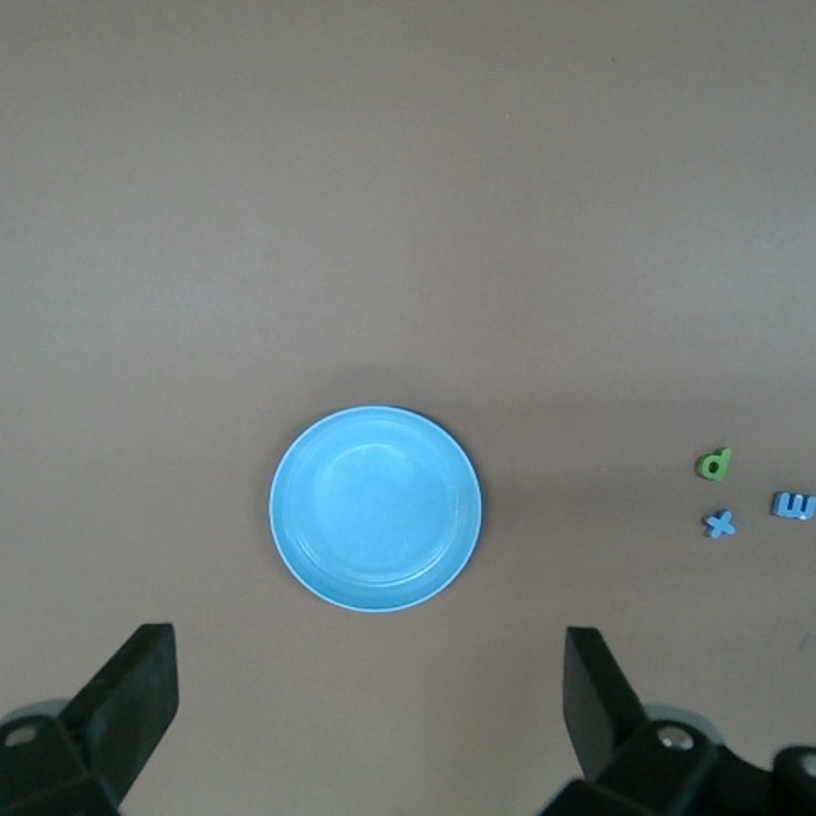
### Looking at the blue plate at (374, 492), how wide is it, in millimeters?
199 mm

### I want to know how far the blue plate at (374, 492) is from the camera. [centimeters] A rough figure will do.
64 cm

